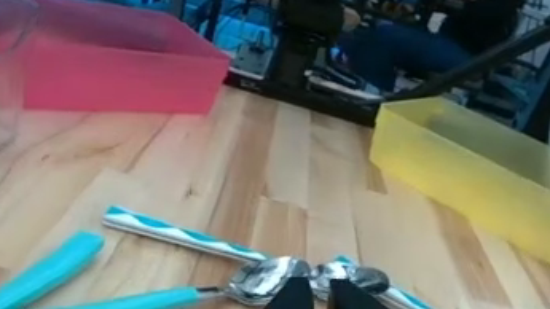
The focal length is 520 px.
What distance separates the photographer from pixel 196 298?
0.970 ft

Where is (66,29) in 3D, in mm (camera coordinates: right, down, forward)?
(-255, -151, 647)

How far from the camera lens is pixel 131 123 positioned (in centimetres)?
51.7

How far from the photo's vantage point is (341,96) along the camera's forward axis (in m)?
0.75

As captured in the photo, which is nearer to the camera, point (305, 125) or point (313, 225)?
point (313, 225)

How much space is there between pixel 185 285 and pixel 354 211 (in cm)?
21.1

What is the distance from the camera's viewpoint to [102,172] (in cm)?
41.6

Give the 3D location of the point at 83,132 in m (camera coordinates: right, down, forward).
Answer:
(-0.173, -0.019, 0.469)

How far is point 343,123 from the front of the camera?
0.71 metres

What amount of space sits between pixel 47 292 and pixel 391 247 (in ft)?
0.91

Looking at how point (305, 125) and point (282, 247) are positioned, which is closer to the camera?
point (282, 247)

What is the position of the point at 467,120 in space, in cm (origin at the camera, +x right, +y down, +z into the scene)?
(26.1, -4.5, 71.0)

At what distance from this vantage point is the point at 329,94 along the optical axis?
747 mm

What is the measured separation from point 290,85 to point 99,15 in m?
0.26

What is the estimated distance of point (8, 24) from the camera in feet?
1.44

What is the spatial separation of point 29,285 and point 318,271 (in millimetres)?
183

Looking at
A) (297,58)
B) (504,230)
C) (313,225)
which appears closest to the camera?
(313,225)

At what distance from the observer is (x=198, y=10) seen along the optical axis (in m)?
2.84

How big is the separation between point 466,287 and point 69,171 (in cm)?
33.3

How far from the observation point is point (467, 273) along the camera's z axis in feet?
1.43

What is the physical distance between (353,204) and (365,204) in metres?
0.02

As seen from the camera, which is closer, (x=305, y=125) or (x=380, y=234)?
(x=380, y=234)

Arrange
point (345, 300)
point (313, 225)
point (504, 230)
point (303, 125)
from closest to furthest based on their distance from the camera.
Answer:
point (345, 300) → point (313, 225) → point (504, 230) → point (303, 125)
